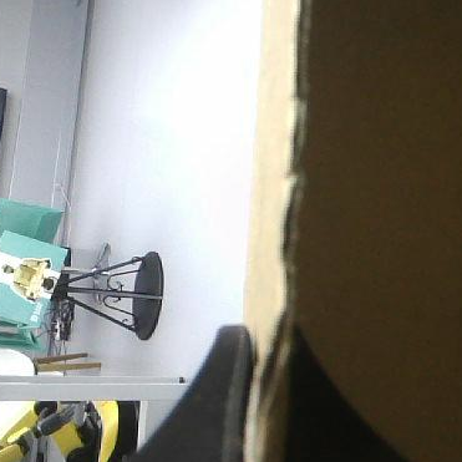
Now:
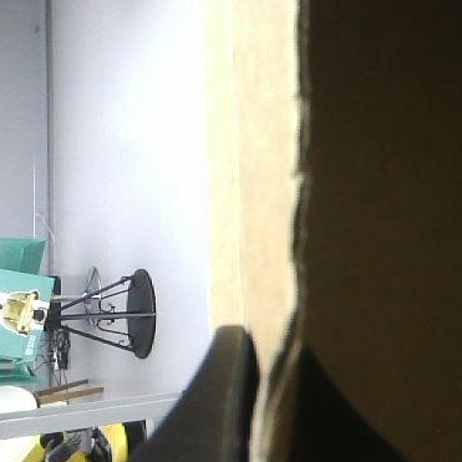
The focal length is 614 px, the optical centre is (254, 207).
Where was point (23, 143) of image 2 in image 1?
[52, 113]
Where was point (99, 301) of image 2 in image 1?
[107, 278]
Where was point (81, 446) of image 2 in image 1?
[73, 418]
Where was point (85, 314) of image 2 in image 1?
[92, 289]
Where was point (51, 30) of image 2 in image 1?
[93, 5]
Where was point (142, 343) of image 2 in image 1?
[145, 324]
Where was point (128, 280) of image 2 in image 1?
[139, 261]
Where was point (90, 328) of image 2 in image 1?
[96, 303]
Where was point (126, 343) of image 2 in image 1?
[129, 322]
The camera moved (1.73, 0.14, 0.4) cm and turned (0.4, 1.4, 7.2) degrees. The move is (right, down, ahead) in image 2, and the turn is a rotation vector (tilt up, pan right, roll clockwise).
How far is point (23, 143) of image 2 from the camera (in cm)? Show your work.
Same point in image 1: (52, 113)
Lens distortion: small
Corrected for the turn = (52, 113) rotated by (-0.4, -1.4, -7.2) degrees = (25, 144)
Parallax in x = 25 - 23 = 2 px, too small to triangulate
Estimated depth ≈ 417.5 cm
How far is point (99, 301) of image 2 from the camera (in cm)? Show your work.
Same point in image 1: (107, 278)
Lens distortion: small
Corrected for the turn = (107, 278) rotated by (-0.4, -1.4, -7.2) degrees = (101, 302)
Parallax in x = 101 - 99 = 2 px, too small to triangulate
Estimated depth ≈ 360.8 cm
